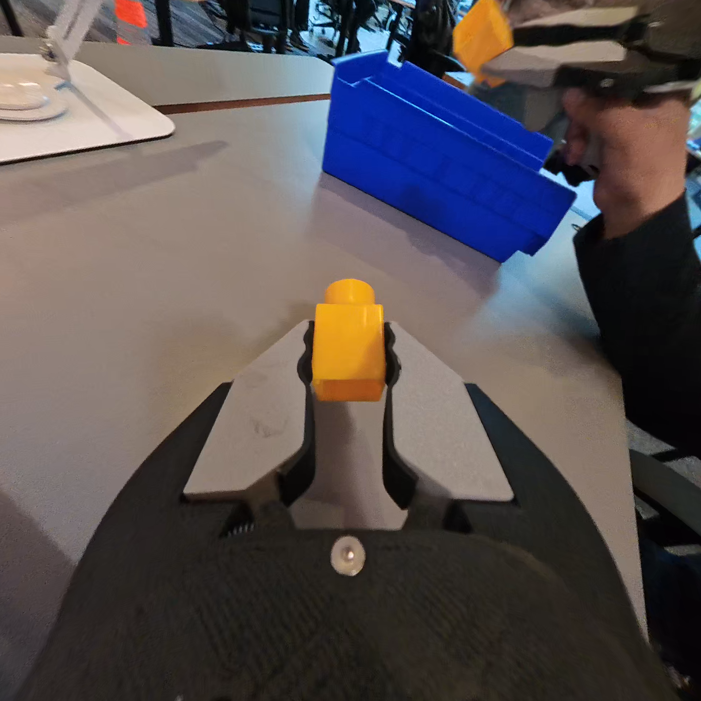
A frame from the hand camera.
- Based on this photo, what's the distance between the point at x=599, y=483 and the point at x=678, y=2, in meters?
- 0.363 m.
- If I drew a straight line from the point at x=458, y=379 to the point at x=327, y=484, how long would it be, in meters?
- 0.108 m.
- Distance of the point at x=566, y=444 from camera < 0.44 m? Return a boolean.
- True
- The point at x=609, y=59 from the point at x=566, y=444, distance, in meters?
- 0.291 m.
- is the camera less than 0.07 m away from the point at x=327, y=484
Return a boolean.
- False
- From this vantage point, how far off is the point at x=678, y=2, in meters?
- 0.217 m.
